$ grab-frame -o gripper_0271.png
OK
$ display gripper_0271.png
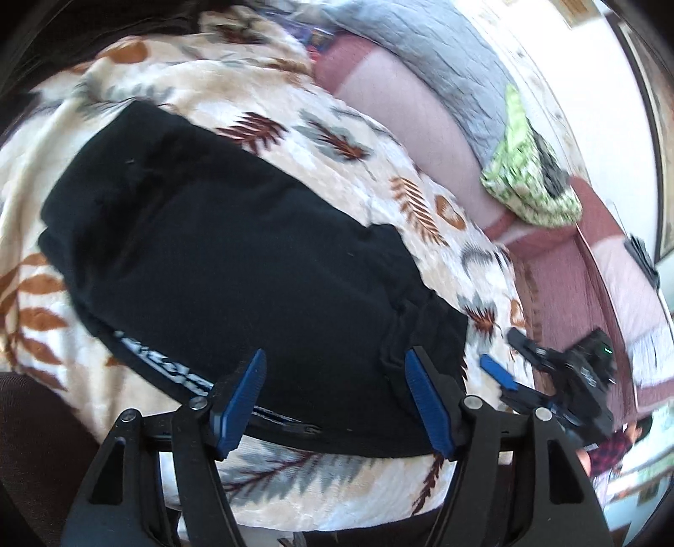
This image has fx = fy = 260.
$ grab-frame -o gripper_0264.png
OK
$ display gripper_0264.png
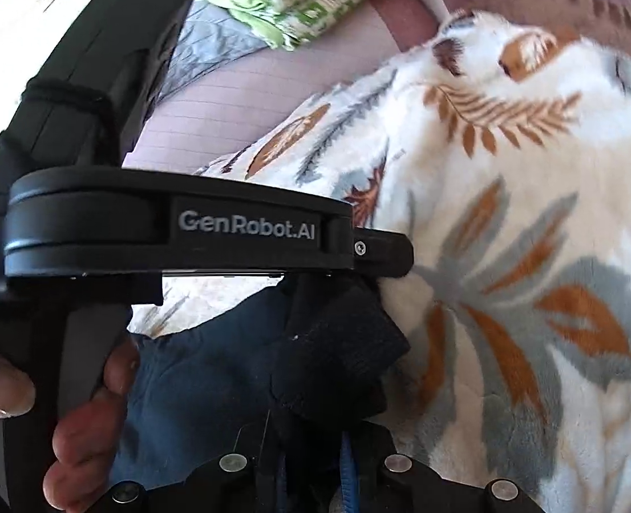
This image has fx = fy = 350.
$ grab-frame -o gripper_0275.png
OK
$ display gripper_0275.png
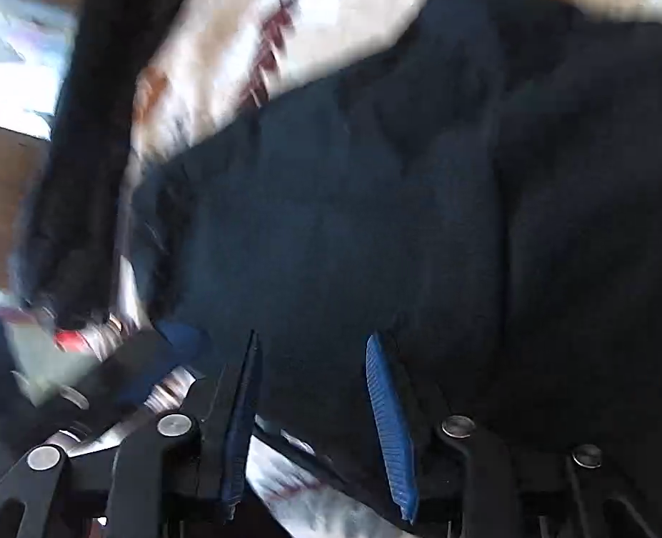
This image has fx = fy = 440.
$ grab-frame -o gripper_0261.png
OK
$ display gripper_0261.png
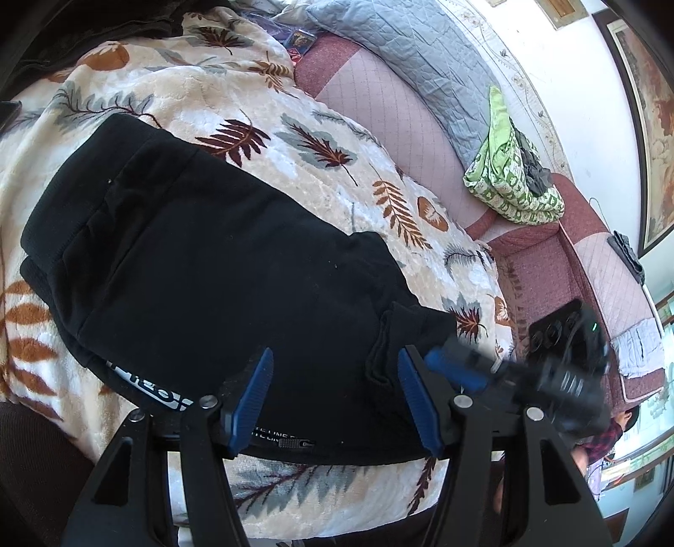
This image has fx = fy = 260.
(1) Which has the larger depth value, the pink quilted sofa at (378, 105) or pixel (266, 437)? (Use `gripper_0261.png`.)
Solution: the pink quilted sofa at (378, 105)
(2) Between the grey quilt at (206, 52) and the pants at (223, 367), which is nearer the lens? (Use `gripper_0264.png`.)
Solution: the pants
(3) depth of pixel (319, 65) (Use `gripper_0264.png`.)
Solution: around 580 millimeters
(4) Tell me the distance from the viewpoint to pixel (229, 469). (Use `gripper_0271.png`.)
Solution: around 116 millimeters
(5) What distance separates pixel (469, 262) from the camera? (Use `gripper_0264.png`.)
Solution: around 169 millimeters
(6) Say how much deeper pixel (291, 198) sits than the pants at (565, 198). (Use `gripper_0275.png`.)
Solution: around 92 millimeters
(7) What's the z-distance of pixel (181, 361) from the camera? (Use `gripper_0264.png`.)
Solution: around 240 millimeters
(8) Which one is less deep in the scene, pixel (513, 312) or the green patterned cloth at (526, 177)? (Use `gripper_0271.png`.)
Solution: the green patterned cloth at (526, 177)
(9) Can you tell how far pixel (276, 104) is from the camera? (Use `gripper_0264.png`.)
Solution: around 618 millimeters
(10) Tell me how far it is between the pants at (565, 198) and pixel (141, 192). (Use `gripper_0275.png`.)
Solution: around 296 millimeters
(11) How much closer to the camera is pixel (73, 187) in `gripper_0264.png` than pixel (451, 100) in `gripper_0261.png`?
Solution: 439 millimeters
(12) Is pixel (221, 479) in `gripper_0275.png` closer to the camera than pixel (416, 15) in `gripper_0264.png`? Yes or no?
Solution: yes
